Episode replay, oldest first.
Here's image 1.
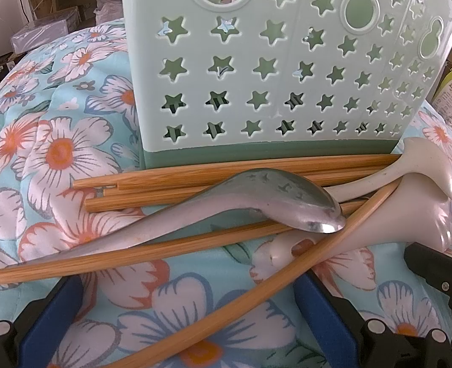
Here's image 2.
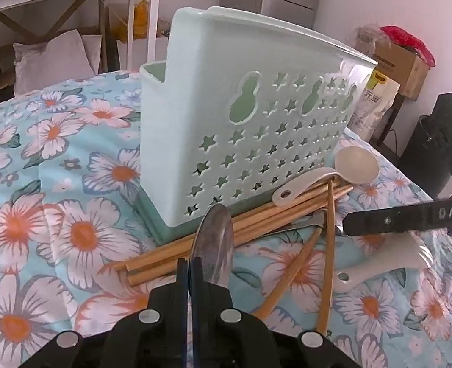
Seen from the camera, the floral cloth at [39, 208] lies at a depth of 0.15 meters.
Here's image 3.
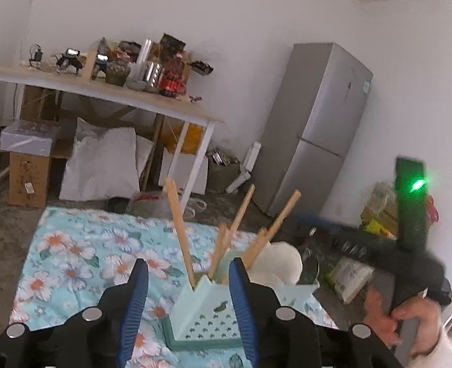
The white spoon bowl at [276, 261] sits 0.28 meters from the camera.
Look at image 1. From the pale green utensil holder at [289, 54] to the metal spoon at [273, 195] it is 0.06 meters.
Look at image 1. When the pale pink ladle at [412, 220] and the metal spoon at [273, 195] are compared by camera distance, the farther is the pale pink ladle.
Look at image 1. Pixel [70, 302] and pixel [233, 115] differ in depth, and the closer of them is pixel [70, 302].
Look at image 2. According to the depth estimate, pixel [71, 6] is 1.19 meters from the camera.
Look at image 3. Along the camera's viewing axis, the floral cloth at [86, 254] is 0.39 meters out.
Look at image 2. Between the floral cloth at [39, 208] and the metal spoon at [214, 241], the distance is 0.13 meters.
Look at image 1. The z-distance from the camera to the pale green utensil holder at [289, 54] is 0.10 meters.
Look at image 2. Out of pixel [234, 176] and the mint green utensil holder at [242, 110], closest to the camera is the mint green utensil holder at [242, 110].
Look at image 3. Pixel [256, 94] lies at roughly 2.42 meters from the camera.
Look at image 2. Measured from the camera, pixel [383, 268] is 0.19 meters away.
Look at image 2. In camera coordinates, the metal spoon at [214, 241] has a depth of 0.13 meters.
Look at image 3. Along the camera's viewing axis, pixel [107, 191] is 1.52 meters out.
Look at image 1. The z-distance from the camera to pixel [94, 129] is 0.14 meters.
